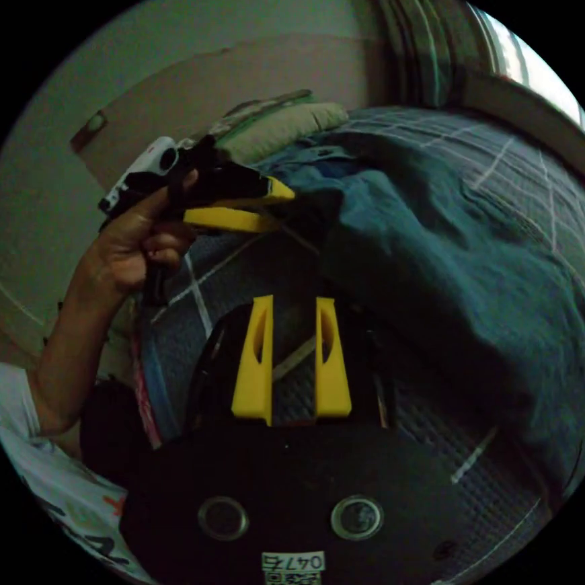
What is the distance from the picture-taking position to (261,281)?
0.237m

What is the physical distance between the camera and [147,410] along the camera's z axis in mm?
190

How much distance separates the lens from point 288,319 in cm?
19.6

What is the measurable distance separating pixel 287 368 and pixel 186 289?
0.209 meters

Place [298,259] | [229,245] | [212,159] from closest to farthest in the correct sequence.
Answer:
[298,259], [229,245], [212,159]

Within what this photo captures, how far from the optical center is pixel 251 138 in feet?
1.453

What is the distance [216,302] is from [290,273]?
0.105 meters

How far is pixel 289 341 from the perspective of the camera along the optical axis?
18.2cm

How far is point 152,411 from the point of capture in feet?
0.593

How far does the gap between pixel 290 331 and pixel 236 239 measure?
196 millimetres

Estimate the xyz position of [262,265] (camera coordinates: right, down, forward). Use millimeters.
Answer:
(-40, -37, 253)

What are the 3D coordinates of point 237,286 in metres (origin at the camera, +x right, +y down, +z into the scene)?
(-0.073, -0.009, 0.247)

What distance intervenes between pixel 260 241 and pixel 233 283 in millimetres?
80

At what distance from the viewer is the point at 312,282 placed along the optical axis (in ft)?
0.700

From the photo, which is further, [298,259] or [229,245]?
[229,245]

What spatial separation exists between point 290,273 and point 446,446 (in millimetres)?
234

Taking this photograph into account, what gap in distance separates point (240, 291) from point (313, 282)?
0.096 meters

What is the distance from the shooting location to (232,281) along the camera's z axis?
0.833ft

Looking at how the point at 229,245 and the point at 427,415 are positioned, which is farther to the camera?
the point at 229,245

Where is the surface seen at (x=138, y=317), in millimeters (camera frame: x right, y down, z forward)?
(-283, 40, 282)

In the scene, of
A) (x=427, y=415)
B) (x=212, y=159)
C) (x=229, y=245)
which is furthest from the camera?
(x=212, y=159)

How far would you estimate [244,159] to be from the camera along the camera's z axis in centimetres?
45.3
